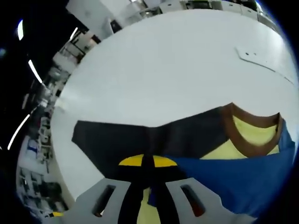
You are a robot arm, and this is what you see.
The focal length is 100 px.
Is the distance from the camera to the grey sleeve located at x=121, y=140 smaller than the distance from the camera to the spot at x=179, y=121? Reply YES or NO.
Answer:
NO
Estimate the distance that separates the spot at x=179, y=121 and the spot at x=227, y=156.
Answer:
9.2 cm
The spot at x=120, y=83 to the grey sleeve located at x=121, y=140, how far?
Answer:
Around 16.0 cm.
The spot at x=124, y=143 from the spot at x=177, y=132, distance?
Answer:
About 9.9 cm apart.
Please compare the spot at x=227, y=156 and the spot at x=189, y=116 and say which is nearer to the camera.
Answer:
The spot at x=227, y=156 is closest.
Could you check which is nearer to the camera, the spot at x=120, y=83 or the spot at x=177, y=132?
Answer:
The spot at x=177, y=132 is in front.
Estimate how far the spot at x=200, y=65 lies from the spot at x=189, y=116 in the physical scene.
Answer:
Around 11.5 cm.
